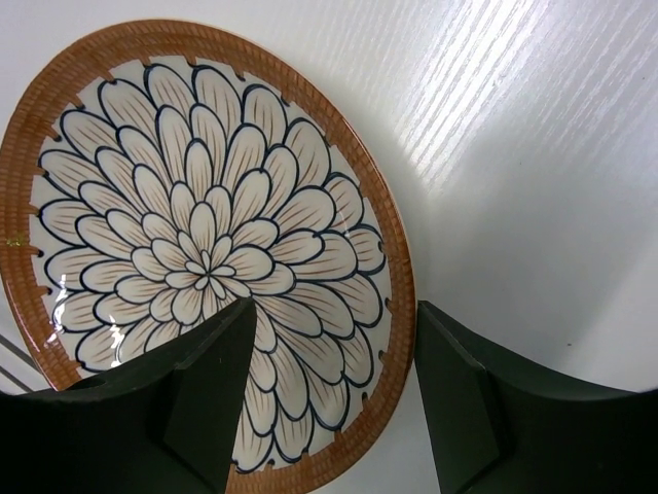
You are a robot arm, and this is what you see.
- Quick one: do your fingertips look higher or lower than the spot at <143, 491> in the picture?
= higher
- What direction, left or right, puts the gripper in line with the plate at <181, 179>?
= left
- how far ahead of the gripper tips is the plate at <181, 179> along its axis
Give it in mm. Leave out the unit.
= 74
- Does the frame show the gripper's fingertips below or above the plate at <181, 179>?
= below
